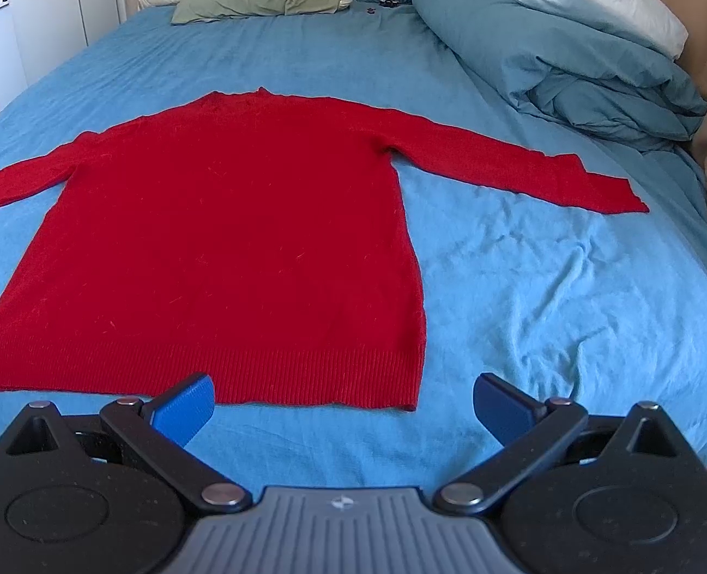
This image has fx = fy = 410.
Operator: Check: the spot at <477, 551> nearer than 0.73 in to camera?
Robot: No.
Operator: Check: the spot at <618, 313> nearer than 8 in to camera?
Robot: No.
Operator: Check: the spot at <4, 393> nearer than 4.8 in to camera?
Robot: No.
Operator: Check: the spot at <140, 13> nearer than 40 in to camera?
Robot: No.
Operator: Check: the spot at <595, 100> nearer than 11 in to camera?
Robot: No.
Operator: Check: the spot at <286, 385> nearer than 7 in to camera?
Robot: No.
